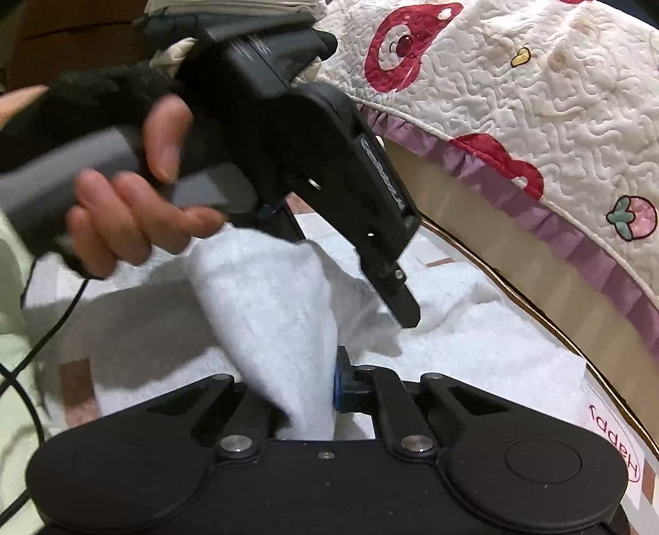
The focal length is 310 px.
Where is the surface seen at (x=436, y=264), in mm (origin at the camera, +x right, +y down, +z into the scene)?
(141, -28, 381)

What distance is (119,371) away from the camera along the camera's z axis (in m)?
0.153

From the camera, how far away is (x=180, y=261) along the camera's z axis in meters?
0.246

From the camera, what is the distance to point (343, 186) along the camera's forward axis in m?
0.128

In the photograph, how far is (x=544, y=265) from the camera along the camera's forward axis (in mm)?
358

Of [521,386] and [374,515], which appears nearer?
[374,515]

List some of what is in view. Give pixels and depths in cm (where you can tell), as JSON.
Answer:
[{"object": "black cable", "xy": [49, 336]}, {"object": "quilted bedspread", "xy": [515, 103], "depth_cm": 31.9}]

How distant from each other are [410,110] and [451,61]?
0.392 feet

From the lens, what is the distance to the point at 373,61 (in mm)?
507

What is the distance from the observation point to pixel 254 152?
5.08 inches

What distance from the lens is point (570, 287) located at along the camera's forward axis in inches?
12.99

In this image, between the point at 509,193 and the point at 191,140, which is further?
the point at 509,193

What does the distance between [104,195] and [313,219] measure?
0.982 ft

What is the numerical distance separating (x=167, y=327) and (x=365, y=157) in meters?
0.169

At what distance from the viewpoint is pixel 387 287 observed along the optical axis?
0.523 feet

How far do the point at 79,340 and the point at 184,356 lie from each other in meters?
0.081

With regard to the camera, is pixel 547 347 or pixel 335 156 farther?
pixel 547 347

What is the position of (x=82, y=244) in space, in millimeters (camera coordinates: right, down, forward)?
(-101, -17, 95)
